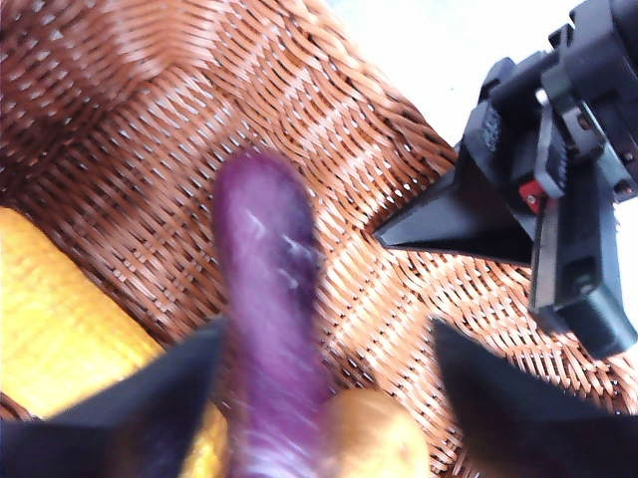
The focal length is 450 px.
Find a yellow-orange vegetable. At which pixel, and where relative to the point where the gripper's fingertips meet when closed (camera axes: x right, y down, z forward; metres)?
(60, 329), offset (-0.100, 0.007, 0.038)

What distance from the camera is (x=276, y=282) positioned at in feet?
0.43

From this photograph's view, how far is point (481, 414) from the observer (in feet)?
0.26

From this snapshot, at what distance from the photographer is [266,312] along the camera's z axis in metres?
0.13

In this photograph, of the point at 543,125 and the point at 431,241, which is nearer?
the point at 543,125

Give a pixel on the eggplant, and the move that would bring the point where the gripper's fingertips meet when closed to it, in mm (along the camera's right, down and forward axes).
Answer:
(266,298), offset (-17, -10, -5)

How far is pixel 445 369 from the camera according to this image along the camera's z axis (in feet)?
0.31

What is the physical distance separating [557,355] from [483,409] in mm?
188

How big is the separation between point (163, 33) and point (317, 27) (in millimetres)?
69

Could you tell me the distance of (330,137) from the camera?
0.750 feet

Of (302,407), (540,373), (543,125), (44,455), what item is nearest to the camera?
(44,455)

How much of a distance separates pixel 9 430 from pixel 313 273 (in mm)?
92

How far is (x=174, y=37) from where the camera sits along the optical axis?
209 millimetres

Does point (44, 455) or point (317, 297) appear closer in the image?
point (44, 455)

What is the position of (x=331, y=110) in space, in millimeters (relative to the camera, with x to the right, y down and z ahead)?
(2, -64, 224)

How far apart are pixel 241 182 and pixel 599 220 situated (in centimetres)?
10.7

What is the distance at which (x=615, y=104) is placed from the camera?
0.15 metres

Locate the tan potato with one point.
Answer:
(375, 433)

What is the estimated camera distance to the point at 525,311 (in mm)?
238

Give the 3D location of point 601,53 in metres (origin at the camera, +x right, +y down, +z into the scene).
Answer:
(0.091, -0.062, 0.150)
